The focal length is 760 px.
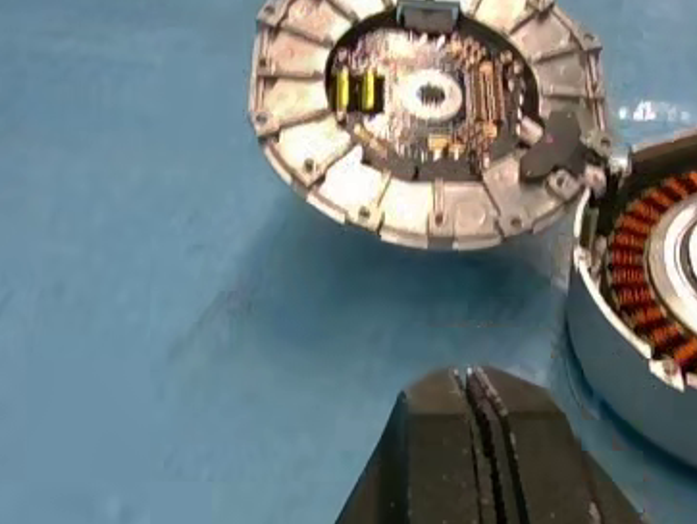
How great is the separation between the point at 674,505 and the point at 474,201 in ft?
0.270

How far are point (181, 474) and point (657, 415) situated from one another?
0.342ft

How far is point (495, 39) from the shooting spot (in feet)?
0.699

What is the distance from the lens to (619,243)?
0.586ft

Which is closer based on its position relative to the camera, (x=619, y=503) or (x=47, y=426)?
(x=619, y=503)

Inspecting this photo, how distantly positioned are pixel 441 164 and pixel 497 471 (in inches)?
5.00

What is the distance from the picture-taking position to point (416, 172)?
0.189m

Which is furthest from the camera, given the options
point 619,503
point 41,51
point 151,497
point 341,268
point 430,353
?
point 41,51

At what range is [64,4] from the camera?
0.350 meters

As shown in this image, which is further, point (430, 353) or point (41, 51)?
point (41, 51)

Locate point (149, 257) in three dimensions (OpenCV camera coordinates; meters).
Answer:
(-0.058, -0.001, 0.225)

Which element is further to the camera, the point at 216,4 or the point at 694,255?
the point at 216,4

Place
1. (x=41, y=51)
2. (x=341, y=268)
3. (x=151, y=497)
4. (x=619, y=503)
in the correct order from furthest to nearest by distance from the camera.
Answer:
1. (x=41, y=51)
2. (x=341, y=268)
3. (x=151, y=497)
4. (x=619, y=503)

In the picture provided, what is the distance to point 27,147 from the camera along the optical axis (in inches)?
10.72

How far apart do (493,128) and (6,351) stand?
0.140 metres

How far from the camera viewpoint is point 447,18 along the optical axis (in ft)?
0.704

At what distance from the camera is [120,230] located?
23.5 centimetres

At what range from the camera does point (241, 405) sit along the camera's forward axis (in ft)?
0.601

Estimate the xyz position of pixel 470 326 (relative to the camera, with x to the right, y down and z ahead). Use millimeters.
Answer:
(32, 17, 195)

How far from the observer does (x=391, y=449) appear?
79 millimetres

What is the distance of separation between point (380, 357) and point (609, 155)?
0.076 m

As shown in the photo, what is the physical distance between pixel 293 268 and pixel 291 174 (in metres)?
0.040

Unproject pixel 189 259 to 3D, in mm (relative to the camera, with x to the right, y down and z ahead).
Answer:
(-46, 0, 223)
